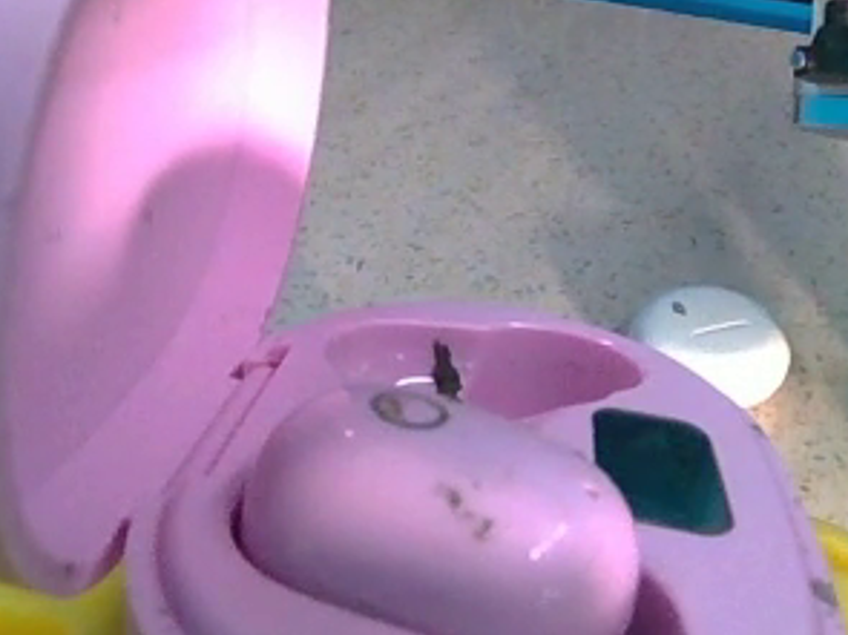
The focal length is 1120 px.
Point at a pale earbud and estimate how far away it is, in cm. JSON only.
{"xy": [429, 515], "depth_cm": 5.4}
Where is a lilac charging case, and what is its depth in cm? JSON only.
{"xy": [79, 124], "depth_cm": 6.6}
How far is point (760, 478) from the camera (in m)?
0.073
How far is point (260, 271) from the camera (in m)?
0.092
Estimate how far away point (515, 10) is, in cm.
64.7
